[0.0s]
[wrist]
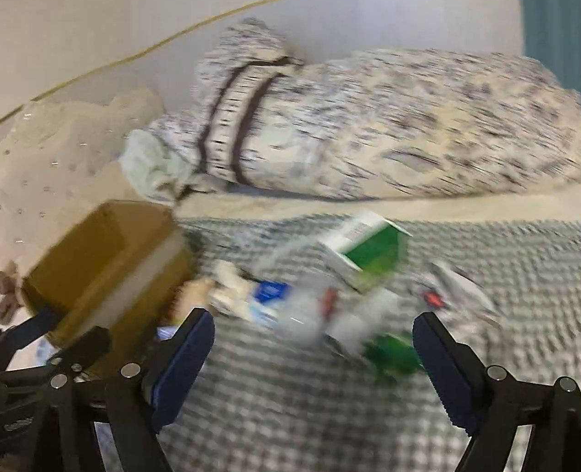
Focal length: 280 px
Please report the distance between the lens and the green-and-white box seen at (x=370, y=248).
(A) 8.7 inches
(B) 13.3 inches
B
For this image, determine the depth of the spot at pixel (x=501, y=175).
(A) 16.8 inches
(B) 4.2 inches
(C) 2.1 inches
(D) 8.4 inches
A
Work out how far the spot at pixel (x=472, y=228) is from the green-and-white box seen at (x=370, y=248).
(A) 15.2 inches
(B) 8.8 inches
B
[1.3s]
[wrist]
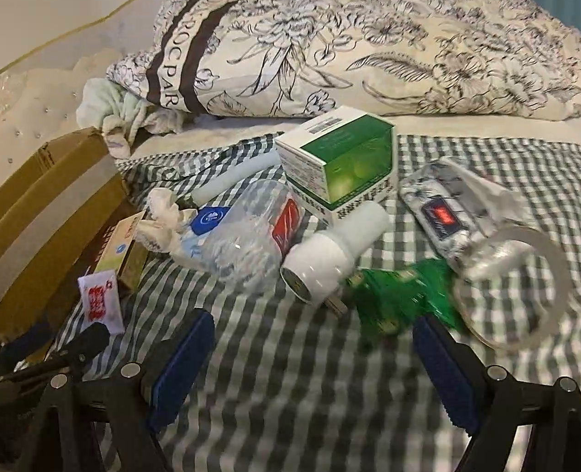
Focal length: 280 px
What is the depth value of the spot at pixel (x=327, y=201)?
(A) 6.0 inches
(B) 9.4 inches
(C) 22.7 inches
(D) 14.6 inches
B
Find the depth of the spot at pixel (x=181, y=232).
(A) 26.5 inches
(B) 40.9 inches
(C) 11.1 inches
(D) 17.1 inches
C
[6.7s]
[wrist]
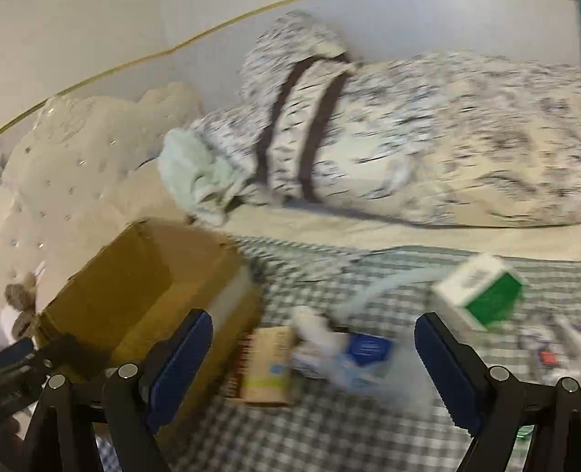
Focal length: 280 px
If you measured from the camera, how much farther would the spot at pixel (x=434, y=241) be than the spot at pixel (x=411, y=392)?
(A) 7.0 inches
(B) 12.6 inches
A
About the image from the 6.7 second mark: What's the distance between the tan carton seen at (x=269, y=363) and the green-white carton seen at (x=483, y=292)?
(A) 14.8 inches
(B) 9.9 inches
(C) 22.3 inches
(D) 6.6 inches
B
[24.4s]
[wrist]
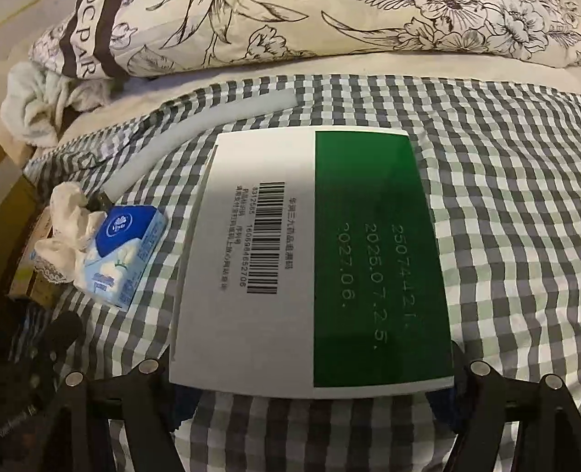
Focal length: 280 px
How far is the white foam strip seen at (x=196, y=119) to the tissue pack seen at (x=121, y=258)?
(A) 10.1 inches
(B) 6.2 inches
B
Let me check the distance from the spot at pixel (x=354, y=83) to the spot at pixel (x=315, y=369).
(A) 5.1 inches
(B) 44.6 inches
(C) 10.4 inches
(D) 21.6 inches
C
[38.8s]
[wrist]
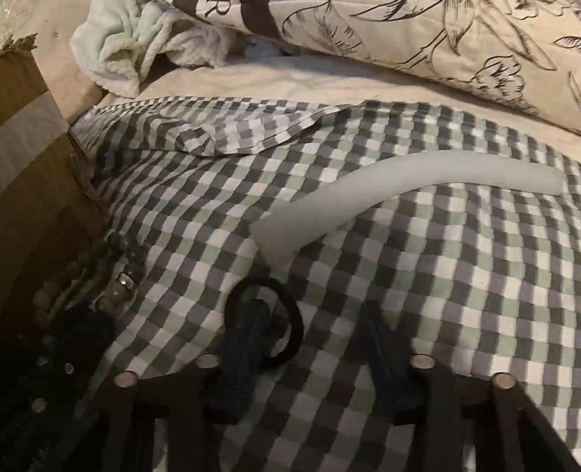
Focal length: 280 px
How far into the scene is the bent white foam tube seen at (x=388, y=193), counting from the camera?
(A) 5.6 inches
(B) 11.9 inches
A
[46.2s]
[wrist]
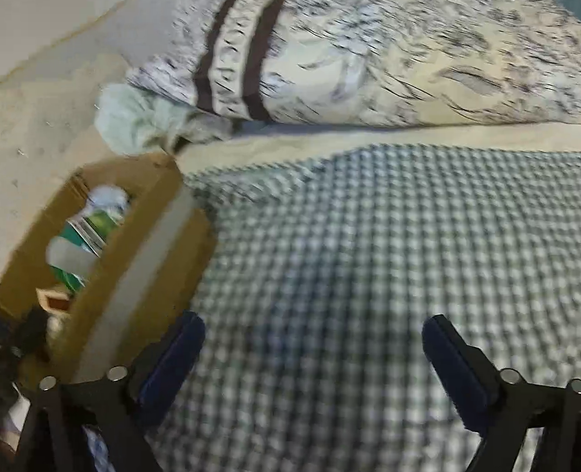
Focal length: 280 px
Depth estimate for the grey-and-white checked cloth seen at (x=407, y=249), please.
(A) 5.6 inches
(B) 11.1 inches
B
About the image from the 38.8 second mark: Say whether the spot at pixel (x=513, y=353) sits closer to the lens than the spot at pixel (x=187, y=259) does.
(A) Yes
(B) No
A
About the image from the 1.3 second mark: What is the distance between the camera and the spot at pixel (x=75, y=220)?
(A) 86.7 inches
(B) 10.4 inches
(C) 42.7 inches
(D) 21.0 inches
B
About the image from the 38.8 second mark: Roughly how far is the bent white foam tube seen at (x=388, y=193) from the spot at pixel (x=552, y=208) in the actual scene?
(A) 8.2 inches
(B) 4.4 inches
B
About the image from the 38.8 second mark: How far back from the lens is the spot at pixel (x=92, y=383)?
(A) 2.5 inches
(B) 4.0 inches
B
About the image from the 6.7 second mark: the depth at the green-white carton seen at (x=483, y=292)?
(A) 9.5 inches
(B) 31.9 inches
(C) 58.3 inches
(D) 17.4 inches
A
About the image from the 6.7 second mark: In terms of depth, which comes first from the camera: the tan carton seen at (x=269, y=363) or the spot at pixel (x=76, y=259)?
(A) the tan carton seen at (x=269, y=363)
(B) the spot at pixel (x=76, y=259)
A
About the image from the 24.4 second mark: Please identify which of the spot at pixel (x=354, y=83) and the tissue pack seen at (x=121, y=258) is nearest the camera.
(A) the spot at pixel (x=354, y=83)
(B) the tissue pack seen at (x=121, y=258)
B
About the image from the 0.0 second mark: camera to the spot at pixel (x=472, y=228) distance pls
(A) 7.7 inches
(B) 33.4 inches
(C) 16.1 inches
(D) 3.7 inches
C
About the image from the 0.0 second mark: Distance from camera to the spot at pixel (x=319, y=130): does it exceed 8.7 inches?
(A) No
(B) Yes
B
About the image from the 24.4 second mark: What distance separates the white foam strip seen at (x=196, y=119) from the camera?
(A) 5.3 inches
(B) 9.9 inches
B
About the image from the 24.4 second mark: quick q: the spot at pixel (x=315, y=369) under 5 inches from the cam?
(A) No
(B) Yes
B
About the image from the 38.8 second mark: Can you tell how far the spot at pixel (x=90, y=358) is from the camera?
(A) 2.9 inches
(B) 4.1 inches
B
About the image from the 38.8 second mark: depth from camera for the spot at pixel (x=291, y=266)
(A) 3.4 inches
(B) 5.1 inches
B
